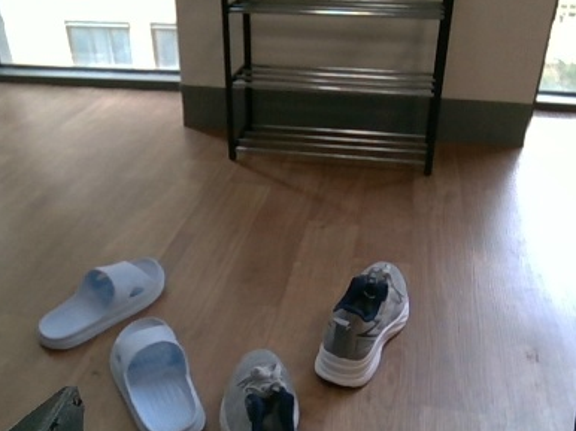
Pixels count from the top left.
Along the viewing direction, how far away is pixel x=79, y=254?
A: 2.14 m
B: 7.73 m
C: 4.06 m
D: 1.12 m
D
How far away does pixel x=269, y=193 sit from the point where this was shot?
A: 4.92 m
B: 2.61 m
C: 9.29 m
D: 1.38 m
D
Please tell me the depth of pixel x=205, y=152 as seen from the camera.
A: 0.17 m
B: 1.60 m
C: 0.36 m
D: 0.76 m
B
